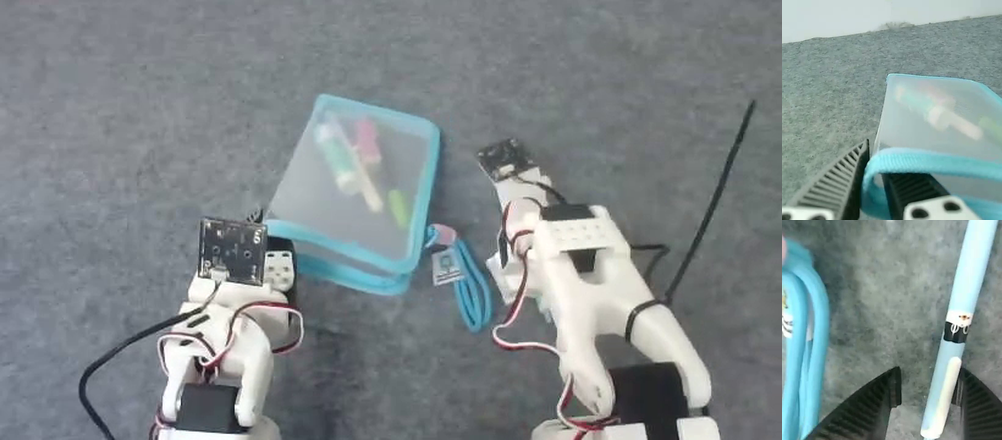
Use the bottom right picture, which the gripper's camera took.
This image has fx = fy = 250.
shallower of the light blue pen near [968, 288] and the surface at [899, 436]	light blue pen near [968, 288]
the surface at [977, 427] ↔ the light blue pen near [968, 288] distance (centimetres)	5
Euclidean the surface at [787, 351]–the surface at [815, 243] (centimetres)	5
the surface at [935, 331] observed depth (centimetres)	11
the surface at [815, 243] camera range (centimetres)	10
the surface at [854, 291] depth from viewpoint (centimetres)	11
